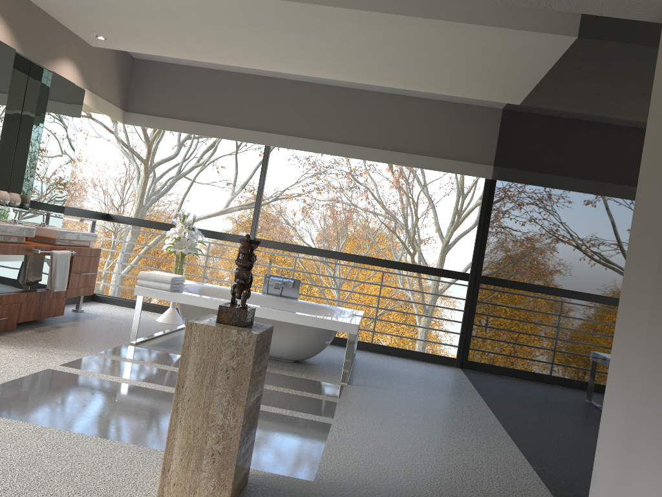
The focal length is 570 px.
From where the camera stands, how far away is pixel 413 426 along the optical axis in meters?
3.83

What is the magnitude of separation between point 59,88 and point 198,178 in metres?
3.45

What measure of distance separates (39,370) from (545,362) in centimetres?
318

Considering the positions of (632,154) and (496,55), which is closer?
(632,154)

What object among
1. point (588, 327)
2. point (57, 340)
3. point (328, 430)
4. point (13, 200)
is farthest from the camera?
point (13, 200)

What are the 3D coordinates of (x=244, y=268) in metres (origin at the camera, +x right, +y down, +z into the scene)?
(-0.36, 0.10, 2.35)

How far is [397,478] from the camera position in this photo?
2.86 m

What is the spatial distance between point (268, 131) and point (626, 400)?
5.25 metres

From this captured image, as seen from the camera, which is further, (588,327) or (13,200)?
(13,200)

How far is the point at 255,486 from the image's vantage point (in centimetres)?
249

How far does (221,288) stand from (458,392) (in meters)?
2.61

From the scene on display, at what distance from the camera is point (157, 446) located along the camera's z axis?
109 inches

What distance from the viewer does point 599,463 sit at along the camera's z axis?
2.48 metres

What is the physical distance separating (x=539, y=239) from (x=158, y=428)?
9.13 ft

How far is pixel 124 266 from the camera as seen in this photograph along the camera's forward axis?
20005 millimetres

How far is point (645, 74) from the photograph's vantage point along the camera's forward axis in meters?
2.67

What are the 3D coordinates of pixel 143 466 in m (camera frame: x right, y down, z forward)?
(-0.82, 0.98, 2.50)

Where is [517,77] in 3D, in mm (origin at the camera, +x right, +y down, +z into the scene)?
(1590, -1403, 4888)

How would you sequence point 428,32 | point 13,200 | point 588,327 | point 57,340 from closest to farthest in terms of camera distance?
point 588,327
point 428,32
point 57,340
point 13,200

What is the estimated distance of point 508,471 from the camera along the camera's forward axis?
3.24 metres

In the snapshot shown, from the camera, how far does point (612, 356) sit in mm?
2525

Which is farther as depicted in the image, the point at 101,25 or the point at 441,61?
the point at 101,25

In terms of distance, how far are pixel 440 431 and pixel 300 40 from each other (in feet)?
10.8
